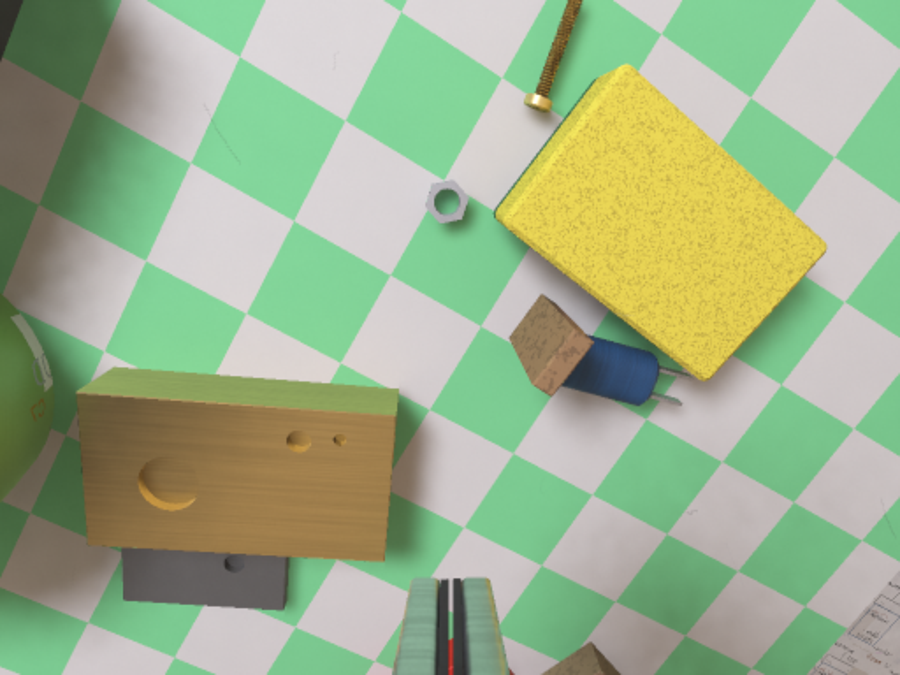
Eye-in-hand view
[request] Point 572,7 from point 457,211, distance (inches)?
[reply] 3.5
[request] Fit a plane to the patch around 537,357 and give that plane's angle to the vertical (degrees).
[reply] 0
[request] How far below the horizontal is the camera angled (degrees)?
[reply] 74
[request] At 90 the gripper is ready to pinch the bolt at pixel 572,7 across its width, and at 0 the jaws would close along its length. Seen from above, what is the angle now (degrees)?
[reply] 70
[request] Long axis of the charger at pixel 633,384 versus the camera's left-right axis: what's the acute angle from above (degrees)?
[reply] 16
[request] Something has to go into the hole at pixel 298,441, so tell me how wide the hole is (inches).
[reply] 0.4
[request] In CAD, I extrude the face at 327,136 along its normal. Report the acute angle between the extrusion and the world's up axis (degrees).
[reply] 0
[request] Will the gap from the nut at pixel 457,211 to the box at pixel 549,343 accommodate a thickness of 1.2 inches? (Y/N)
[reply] Y
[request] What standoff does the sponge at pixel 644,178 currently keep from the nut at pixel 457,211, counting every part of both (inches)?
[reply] 0.5
